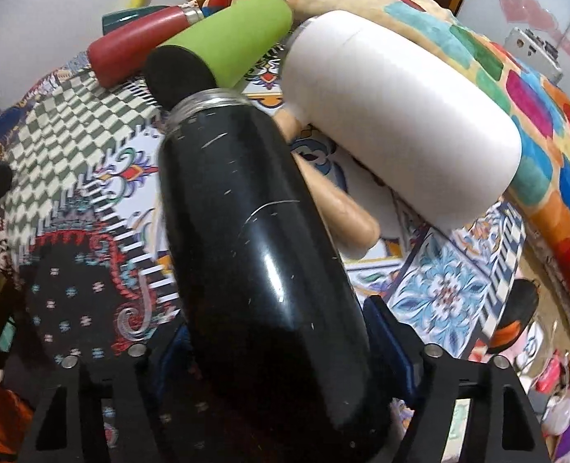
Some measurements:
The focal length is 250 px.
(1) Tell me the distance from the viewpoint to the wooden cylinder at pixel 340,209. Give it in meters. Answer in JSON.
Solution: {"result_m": 0.128}
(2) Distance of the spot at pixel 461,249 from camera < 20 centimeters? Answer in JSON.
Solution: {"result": true}
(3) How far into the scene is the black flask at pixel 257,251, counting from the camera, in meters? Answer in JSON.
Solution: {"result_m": 0.076}
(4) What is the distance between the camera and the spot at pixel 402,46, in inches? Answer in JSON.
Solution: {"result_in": 3.7}
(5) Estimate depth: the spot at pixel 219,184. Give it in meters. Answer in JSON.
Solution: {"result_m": 0.080}
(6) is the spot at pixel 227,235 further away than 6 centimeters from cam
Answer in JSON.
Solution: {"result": true}
